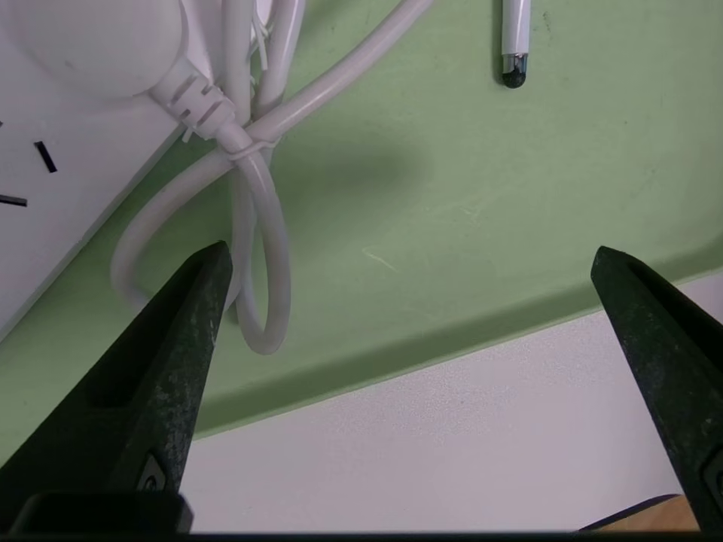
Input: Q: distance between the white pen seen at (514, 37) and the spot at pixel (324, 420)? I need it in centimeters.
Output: 15.8 centimeters
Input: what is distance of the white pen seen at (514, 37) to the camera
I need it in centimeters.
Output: 16.1 centimeters.
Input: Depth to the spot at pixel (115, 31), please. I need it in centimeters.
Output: It's about 9.9 centimeters away.
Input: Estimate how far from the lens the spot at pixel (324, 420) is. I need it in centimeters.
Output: Maybe 19.7 centimeters.
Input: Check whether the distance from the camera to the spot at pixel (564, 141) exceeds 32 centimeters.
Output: no
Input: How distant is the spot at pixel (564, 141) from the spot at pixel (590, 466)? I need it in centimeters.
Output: Roughly 16.9 centimeters in a straight line.
